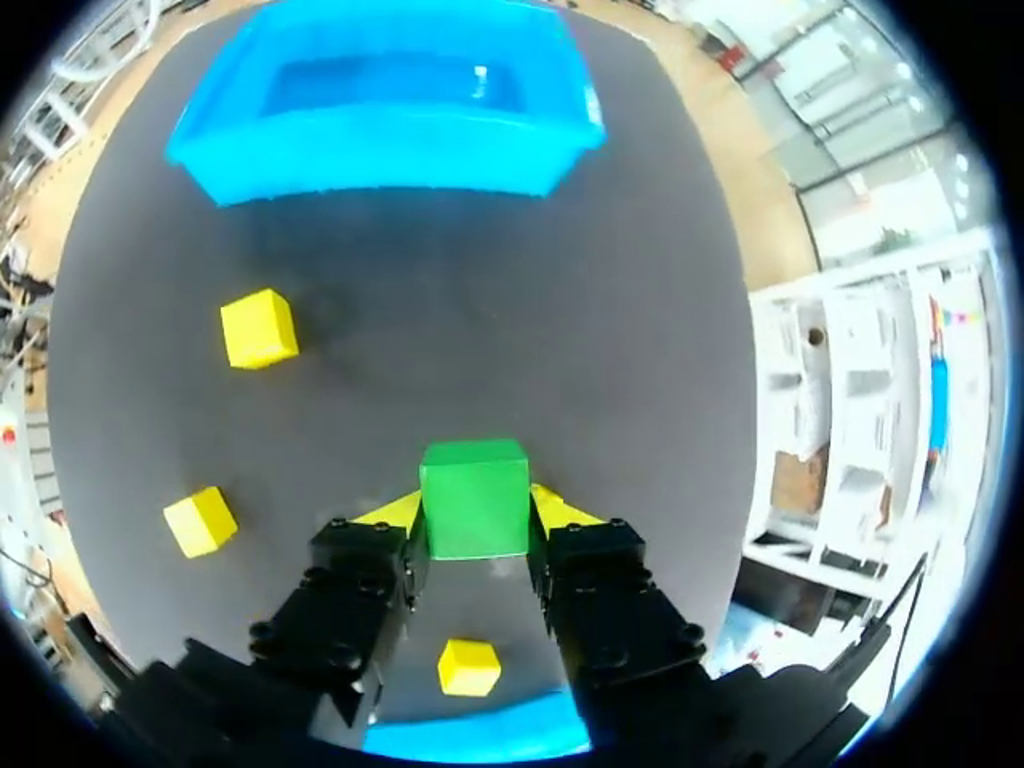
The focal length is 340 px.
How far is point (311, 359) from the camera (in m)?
0.16
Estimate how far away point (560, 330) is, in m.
0.19
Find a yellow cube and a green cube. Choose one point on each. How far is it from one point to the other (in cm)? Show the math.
Yellow cube: at (258, 320), depth: about 13.0 cm
Green cube: at (474, 484), depth: about 8.5 cm
Difference in the image plane: about 11.8 cm
Depth difference = 13.0 - 8.5 = 4.5 cm
Straight-line distance = sqrt(difference in the image plane^2 + depth difference^2) = sqrt(11.8^2 + 4.5^2) = 12.6 cm
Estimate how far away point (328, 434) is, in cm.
16.2
